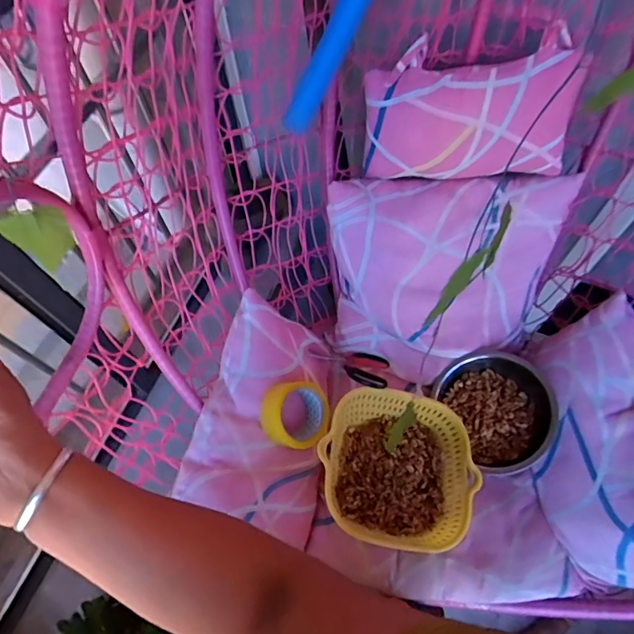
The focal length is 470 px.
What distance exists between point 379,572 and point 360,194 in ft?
2.020

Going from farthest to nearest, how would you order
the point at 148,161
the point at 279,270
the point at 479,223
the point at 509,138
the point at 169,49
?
the point at 279,270 > the point at 479,223 > the point at 509,138 > the point at 148,161 > the point at 169,49

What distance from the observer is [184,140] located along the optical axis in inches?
25.26

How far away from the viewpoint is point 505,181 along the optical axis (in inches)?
30.07

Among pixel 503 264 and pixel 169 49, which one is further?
pixel 503 264

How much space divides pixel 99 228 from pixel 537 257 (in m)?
0.697

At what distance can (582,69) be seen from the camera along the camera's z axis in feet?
2.131

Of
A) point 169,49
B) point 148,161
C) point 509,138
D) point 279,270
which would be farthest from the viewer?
point 279,270

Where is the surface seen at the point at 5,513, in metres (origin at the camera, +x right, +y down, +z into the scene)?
(-0.197, 0.125, 0.296)

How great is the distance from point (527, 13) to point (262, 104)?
15.20 inches

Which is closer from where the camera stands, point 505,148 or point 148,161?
point 148,161

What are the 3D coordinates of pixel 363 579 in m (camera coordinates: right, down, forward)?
(0.071, 0.400, 0.704)

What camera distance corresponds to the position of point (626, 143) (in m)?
0.718

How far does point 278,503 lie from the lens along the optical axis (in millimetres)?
715

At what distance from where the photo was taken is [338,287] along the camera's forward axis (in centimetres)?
90.8

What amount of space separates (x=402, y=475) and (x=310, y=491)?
15.5 centimetres

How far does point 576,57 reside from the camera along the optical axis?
0.630 meters

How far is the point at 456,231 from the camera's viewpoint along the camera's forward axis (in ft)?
2.623

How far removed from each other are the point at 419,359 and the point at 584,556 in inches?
15.41

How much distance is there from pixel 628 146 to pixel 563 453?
492mm

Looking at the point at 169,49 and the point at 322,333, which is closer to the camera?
the point at 169,49

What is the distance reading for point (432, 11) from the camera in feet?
2.137

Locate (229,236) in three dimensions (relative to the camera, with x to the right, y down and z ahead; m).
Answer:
(-0.147, -0.135, 0.789)
